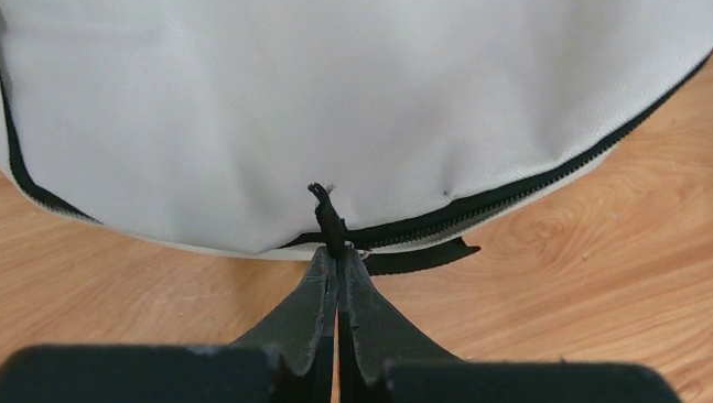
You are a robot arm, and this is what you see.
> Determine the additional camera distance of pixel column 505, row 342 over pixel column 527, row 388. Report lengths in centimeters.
Pixel column 505, row 342 is farther by 20.5 cm.
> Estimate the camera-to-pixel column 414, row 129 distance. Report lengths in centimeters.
Around 18.9 cm.
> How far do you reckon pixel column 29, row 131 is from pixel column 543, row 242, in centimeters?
Estimated: 23.0 cm.
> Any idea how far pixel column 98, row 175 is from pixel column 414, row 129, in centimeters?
Around 12.1 cm, point to point.
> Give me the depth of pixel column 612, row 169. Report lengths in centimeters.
It's 25.0 cm away.
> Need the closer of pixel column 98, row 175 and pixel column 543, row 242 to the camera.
Pixel column 98, row 175, by the look of it.
